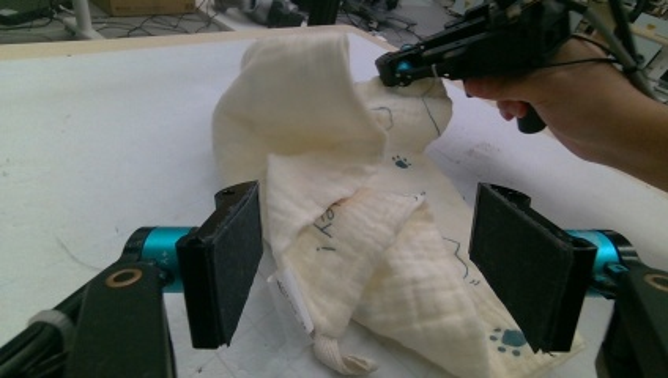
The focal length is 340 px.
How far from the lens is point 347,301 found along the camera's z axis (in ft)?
0.460

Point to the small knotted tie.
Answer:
(339, 363)

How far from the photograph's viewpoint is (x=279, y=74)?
6.80 inches

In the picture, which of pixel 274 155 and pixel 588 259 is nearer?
pixel 588 259

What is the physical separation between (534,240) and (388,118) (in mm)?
215

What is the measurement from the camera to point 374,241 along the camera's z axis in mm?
153

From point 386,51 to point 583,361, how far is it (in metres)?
0.463

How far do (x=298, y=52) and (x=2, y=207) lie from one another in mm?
165

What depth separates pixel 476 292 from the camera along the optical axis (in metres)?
0.201

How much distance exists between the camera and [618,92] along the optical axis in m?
0.228

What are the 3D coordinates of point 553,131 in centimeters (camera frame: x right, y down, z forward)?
(17.0, -4.5, 26.3)

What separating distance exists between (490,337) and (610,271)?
0.131 meters

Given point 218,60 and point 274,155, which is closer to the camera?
point 274,155

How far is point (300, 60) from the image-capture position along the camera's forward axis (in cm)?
17.0

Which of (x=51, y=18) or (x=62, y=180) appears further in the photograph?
(x=51, y=18)

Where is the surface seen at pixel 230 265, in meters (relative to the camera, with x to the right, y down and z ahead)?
(-0.022, 0.017, 0.074)

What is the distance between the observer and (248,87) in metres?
0.176

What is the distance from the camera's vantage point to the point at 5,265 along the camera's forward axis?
148 mm
